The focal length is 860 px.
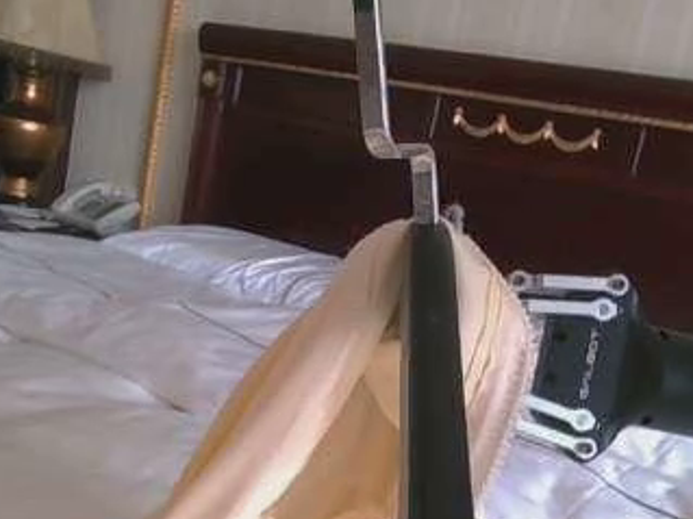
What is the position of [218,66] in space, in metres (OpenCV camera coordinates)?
(-0.337, -0.507, 2.357)

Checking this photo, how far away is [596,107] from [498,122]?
22.2 centimetres

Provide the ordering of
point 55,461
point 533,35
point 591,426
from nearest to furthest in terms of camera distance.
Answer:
1. point 591,426
2. point 55,461
3. point 533,35

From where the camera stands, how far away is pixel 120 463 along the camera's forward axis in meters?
0.78

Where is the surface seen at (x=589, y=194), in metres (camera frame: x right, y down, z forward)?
(0.512, -0.135, 1.800)

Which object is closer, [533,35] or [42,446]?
[42,446]

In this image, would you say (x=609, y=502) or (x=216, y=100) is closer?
(x=609, y=502)

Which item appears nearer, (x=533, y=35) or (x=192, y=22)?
(x=533, y=35)

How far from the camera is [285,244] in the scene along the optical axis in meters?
2.14

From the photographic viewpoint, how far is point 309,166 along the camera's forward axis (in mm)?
2218

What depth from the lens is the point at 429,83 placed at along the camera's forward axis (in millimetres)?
2020

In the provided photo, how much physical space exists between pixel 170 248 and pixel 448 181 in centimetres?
65.2

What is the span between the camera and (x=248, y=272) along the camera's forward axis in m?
1.83

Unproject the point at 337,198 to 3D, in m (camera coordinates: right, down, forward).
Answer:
(-0.019, -0.148, 2.170)

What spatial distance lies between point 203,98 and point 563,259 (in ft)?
3.60

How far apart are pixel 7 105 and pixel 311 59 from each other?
3.107 feet

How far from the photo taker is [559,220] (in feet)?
6.03

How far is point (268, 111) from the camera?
229.2 cm

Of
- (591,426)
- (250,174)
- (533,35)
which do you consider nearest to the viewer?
(591,426)

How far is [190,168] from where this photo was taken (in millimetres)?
2417

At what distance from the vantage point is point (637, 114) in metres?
1.75

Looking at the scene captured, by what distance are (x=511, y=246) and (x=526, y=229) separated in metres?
0.05

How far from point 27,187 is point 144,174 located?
1.107 ft
